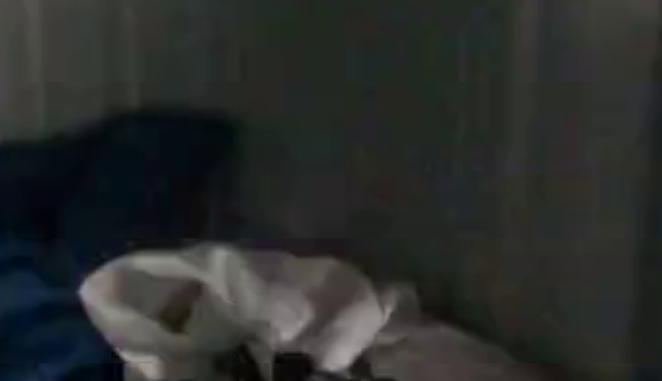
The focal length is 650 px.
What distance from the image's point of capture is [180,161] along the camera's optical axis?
307mm

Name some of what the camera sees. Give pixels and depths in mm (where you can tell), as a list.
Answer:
- drum [379,36]: 277 mm
- bunched-up white cloth [241,305]

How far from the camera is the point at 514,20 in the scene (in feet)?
0.84

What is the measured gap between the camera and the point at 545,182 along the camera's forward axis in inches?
10.20

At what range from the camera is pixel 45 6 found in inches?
13.54

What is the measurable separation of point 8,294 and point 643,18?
295 millimetres

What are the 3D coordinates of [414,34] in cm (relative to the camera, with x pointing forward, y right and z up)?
(27.2, 3.3, 6.4)

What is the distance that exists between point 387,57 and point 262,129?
0.220 feet

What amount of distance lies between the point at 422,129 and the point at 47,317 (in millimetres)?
187

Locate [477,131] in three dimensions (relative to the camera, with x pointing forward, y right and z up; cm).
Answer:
(26.7, 5.6, 2.3)

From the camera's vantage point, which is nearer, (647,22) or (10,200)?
(647,22)

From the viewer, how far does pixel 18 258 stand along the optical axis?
313 millimetres

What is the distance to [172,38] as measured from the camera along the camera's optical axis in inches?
12.47

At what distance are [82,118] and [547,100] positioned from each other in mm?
235

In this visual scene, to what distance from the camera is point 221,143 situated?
0.31 meters

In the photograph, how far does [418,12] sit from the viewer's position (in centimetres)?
27.0
